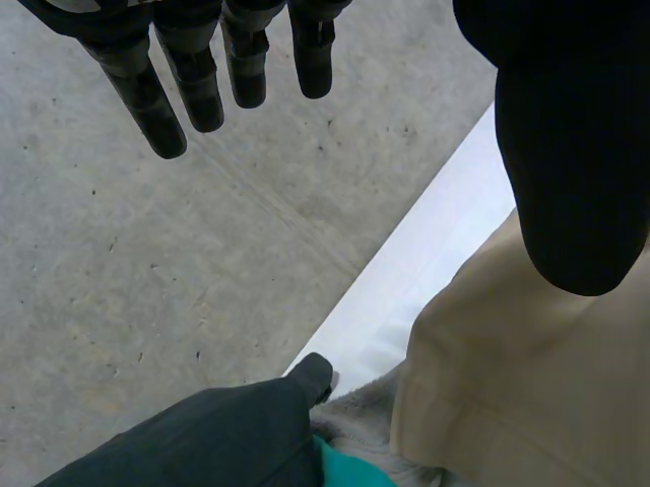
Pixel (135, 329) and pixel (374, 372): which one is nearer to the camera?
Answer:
pixel (374, 372)
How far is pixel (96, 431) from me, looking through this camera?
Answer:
0.453 metres
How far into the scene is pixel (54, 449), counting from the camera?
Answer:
0.441 metres
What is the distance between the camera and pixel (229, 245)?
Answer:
0.506 metres
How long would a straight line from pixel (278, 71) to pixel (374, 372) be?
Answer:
0.417 metres
